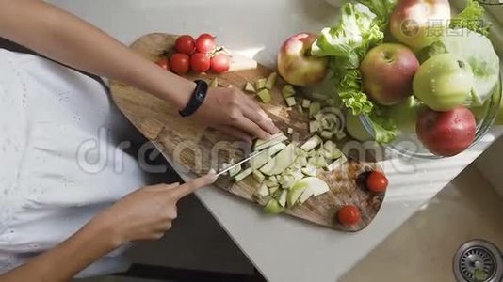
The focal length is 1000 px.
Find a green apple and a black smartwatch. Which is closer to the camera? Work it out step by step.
Green apple: pixel (443, 82), depth ≈ 124.2 cm
Black smartwatch: pixel (196, 99), depth ≈ 136.9 cm
Comparison: 124.2 < 136.9
Closer: green apple
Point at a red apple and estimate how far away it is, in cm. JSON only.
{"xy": [389, 72], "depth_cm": 128.4}
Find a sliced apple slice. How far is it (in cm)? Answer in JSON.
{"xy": [280, 162], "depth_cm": 137.1}
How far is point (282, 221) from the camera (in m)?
1.37
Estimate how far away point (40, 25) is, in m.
1.29
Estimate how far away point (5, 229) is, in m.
1.29
